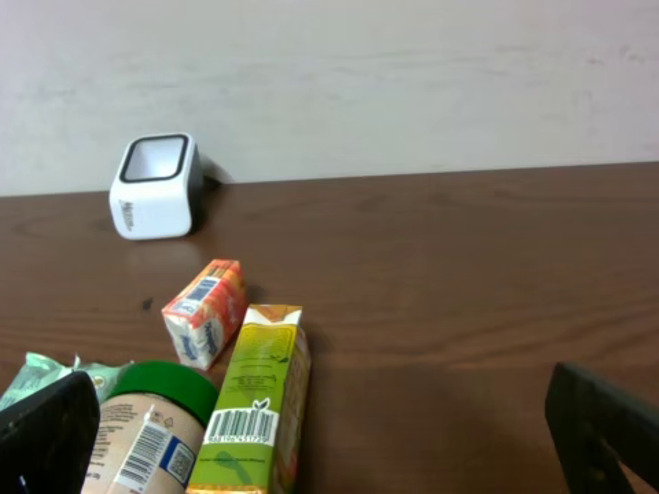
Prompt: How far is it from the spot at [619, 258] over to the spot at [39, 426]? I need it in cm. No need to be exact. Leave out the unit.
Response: 46

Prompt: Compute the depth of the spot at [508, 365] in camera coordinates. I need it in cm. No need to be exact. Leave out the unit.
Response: 31

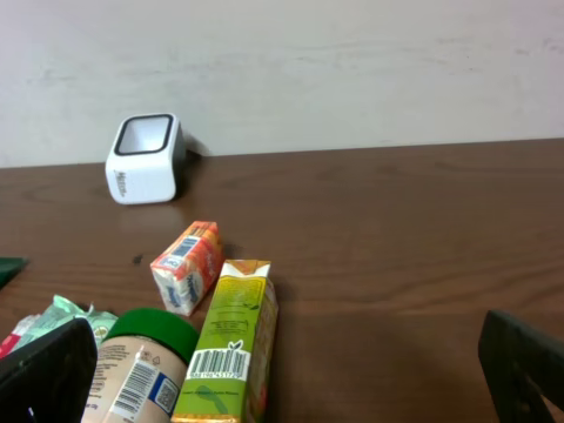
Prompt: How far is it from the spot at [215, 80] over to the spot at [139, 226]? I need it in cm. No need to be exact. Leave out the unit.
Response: 25

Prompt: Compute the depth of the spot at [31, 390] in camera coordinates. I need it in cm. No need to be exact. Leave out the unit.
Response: 7

